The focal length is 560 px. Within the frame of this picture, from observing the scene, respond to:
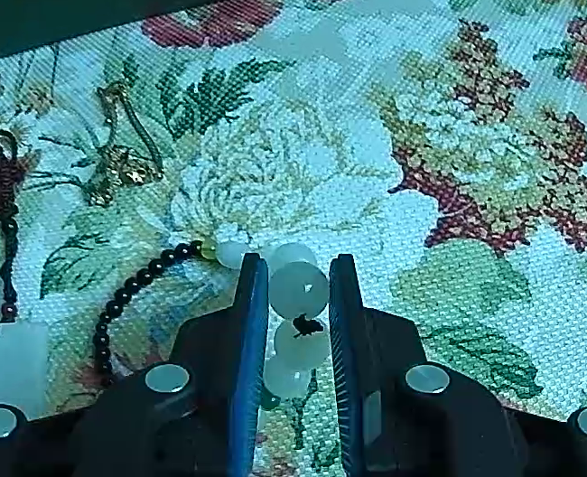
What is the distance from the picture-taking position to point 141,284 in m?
0.168

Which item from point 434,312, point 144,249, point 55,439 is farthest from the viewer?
point 144,249

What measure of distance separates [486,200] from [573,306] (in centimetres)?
4.3

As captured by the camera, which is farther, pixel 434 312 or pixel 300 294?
pixel 434 312

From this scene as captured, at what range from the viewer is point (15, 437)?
69 millimetres

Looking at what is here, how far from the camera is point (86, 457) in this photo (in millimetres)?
67

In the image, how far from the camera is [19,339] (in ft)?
0.520

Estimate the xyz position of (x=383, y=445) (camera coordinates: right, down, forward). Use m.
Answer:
(0.013, 0.030, 0.075)

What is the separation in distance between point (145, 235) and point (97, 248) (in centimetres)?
1.7

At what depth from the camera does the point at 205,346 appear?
9.5cm

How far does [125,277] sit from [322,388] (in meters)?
0.070

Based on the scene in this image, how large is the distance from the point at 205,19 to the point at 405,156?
10.9 cm

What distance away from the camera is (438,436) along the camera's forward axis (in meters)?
0.074

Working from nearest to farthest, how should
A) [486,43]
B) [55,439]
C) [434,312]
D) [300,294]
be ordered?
[55,439] < [300,294] < [434,312] < [486,43]

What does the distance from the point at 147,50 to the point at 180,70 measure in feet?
0.075

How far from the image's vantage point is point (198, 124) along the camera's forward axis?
7.66 inches

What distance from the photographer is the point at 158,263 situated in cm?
17.0

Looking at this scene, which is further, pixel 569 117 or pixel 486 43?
pixel 486 43

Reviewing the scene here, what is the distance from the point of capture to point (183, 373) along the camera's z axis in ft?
0.278

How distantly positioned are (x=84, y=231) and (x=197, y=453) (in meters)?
0.123

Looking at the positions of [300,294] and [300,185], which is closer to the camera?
[300,294]

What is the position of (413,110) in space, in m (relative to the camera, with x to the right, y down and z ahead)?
(0.041, -0.043, 0.184)

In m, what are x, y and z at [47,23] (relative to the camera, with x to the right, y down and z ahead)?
(-0.112, -0.093, 0.219)
